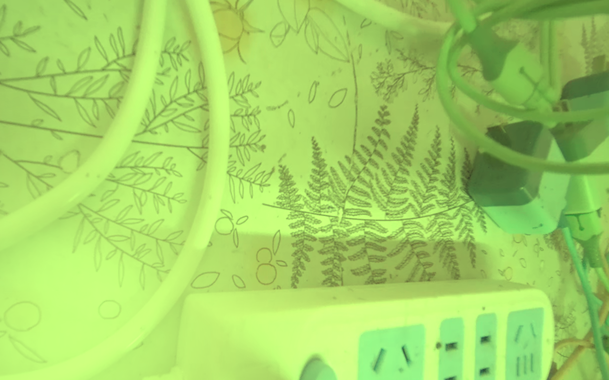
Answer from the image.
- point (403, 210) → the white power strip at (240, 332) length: 110 mm
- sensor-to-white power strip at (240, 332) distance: 77 mm
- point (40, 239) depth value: 79 mm
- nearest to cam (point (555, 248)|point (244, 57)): point (244, 57)
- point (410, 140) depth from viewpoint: 173 mm
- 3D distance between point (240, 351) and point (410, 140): 128 mm
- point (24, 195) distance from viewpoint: 77 mm
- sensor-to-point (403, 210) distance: 167 mm
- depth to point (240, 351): 76 mm
